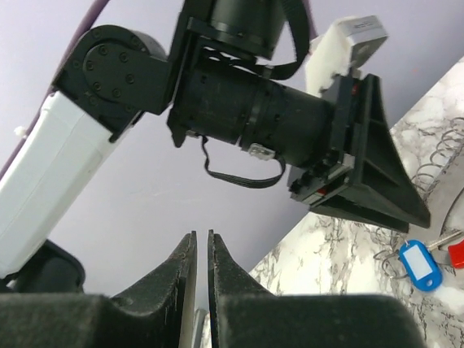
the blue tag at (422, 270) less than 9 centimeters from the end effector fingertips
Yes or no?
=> No.
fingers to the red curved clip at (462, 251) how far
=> 8.3 inches.
